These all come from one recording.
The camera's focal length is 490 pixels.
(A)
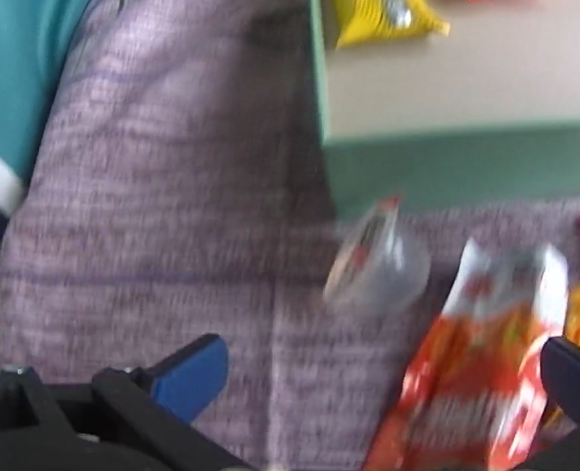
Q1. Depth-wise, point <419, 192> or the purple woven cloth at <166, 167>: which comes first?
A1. The closer one is point <419, 192>.

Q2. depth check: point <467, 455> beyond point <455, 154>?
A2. No

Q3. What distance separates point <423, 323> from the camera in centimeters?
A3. Point <423, 323> sits about 19.7 centimeters away.

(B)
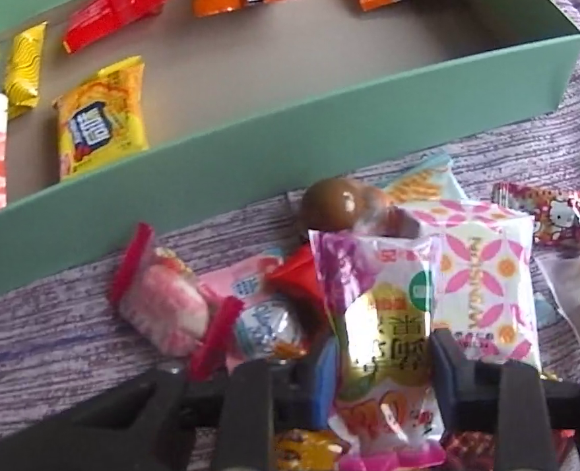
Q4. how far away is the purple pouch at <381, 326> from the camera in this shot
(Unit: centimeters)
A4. The depth is 14.7 centimeters.

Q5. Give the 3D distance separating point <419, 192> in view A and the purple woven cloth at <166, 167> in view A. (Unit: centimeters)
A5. Around 13.7 centimeters.

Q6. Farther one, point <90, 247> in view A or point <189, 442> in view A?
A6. I think point <90, 247> in view A.

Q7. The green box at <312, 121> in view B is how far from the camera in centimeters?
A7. That's 20.1 centimeters.

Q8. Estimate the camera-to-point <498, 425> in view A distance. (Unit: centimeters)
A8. It's about 14.9 centimeters away.

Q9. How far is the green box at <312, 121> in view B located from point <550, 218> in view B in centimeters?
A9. Around 11.7 centimeters.

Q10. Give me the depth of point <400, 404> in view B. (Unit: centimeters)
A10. 13.9 centimeters, roughly.

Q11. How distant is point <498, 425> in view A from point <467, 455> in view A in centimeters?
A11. The distance is about 1.6 centimeters.

